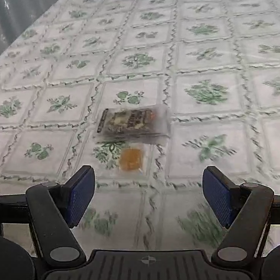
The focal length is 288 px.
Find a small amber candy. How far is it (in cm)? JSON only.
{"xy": [131, 159], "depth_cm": 28.6}
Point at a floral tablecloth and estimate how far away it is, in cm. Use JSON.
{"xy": [206, 30], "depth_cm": 47.8}
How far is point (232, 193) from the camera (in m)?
0.097
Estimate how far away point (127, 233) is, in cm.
23.1
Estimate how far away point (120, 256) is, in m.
0.056
